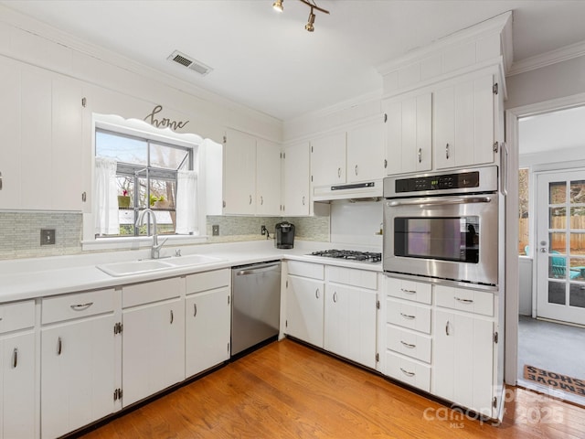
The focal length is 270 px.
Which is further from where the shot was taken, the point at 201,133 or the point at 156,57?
the point at 201,133

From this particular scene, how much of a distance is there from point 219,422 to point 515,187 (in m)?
2.89

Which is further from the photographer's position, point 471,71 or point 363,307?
point 363,307

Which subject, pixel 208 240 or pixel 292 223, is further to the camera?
pixel 292 223

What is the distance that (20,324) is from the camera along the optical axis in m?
1.48

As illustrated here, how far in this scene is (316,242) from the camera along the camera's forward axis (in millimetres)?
3562

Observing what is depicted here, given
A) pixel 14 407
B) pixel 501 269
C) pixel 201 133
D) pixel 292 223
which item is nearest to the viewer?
pixel 14 407

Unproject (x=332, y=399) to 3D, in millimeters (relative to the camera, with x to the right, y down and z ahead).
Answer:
(304, 1371, 2080)

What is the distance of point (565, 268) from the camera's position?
3.72 meters

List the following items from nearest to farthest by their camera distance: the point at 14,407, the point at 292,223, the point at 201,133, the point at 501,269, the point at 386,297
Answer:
1. the point at 14,407
2. the point at 501,269
3. the point at 386,297
4. the point at 201,133
5. the point at 292,223

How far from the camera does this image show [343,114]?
2963 mm

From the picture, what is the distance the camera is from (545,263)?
387 cm

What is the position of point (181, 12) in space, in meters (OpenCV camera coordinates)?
(-0.69, -1.29, 1.70)

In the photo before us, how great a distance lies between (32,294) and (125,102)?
151 cm

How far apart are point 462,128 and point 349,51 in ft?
3.31

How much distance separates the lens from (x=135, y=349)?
1907mm

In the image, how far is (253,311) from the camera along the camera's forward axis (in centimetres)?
276

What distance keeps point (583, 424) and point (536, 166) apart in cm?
348

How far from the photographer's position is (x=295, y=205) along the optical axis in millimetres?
3432

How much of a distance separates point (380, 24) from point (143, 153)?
2.37 metres

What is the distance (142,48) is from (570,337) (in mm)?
5318

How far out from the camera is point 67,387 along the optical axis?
162cm

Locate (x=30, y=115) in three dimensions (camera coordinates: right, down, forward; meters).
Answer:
(-1.70, -0.67, 1.77)
